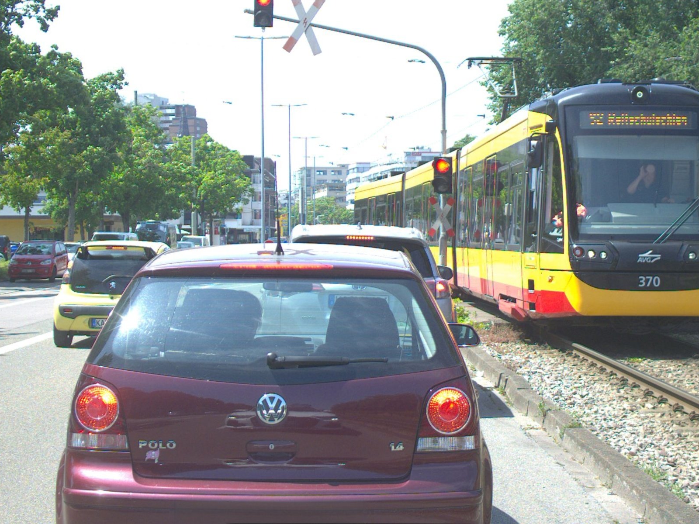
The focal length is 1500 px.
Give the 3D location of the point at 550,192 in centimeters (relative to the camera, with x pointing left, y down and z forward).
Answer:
(-279, -96, 2078)

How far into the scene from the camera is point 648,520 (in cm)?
833

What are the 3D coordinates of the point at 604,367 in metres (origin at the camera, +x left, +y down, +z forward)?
(-2.99, 1.24, 17.59)

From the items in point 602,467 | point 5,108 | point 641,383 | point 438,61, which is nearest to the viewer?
point 602,467

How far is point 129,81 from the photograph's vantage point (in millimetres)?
72411

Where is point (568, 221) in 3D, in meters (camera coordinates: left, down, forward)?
(-2.98, -0.55, 20.37)

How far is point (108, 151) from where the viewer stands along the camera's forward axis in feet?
231

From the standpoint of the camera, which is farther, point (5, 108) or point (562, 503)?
point (5, 108)

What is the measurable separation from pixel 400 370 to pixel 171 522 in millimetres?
953

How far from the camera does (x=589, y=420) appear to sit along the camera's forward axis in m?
11.9

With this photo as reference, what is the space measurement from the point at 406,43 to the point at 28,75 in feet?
70.5

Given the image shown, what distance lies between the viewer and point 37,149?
62.2 metres

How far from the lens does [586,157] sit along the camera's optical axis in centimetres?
2012

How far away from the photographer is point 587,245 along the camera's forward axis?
1971 cm

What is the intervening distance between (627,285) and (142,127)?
5749cm

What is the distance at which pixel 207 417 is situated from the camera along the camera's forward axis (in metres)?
5.20

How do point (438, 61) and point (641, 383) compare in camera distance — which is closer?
point (641, 383)

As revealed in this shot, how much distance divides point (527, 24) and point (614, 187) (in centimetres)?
5430

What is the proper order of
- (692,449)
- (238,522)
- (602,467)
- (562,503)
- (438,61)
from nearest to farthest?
(238,522)
(562,503)
(602,467)
(692,449)
(438,61)

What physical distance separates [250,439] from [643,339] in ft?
57.5

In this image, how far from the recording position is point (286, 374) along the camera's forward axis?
5.28m

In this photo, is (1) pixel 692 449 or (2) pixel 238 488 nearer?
(2) pixel 238 488

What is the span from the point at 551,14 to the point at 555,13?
21 cm
